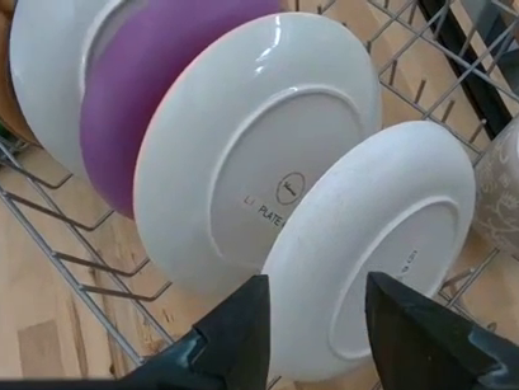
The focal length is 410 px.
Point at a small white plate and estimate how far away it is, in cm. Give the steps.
Location: (270, 106)
Opposite edges: (150, 255), (342, 27)
Span in pixels = sqrt((342 - 150)^2 + (255 - 27)^2) = 298 px
True span ≈ 18.7 cm
Depth = focal length * true span / span in pixels = 410 * 18.7 / 298 = 25.7 cm
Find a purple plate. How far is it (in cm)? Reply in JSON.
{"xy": [164, 36], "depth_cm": 24.1}
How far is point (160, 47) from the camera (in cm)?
24.1
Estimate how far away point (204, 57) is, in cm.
21.8
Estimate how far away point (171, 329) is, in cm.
41.4
